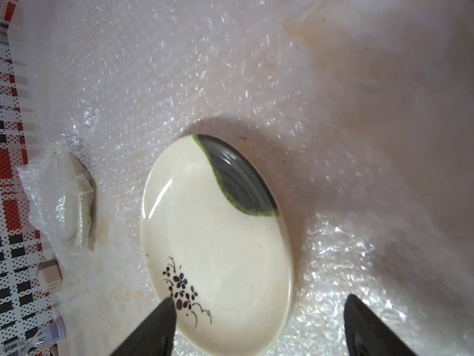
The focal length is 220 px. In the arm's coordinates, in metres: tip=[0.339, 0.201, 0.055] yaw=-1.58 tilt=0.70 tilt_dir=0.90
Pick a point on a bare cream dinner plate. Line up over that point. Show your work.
Bare cream dinner plate: pixel (216, 240)
Where the gripper would land: (297, 274)
Offset right in the image ≈ -0.065 m
Offset up in the image ≈ 0.010 m
Image right, in the arm's axes = (cos(yaw), sin(yaw)) = (cos(-1.58), sin(-1.58)) = (-0.009, -1.000)
Image up, in the arm's axes = (-sin(yaw), cos(yaw)) = (1.000, -0.009)
Move = offset right · image right + offset up · image up = -0.065 · (-0.009, -1.000) + 0.010 · (1.000, -0.009) = (0.011, 0.065) m
New position = tip + move = (0.339, 0.201) + (0.011, 0.065) = (0.350, 0.266) m
Length of the move = √(0.011² + 0.065²) = 0.066 m
Lined up before moving (within 0.02 m)? 0.066 ≥ 0.02, so no
